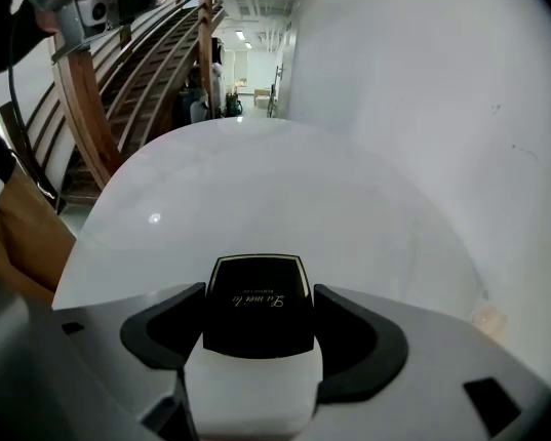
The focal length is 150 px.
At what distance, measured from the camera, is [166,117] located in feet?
3.981

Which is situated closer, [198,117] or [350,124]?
[350,124]

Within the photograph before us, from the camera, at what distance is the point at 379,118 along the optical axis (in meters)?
0.392

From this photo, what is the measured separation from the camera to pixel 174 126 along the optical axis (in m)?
1.442

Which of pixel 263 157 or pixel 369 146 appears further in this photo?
pixel 369 146

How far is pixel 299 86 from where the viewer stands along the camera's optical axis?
55.34 inches

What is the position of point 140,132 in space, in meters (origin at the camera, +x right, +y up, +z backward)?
(-1.198, 0.784, -0.966)

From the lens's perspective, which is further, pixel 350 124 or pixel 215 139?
pixel 350 124

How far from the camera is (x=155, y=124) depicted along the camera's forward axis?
1053 mm

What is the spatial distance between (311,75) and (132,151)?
1.665 m

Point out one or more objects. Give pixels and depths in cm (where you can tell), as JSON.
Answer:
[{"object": "curved wooden staircase", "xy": [136, 88], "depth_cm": 103.9}, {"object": "makeup case", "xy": [259, 314]}]

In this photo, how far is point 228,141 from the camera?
299 mm

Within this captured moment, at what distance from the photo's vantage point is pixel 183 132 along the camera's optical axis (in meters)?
0.311

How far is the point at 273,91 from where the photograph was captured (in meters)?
2.917

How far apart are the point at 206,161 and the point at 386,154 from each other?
0.472m

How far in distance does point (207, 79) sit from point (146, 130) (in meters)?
1.551

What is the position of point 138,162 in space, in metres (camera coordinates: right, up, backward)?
(-0.260, 0.109, -0.219)

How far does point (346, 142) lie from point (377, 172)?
14.1 centimetres
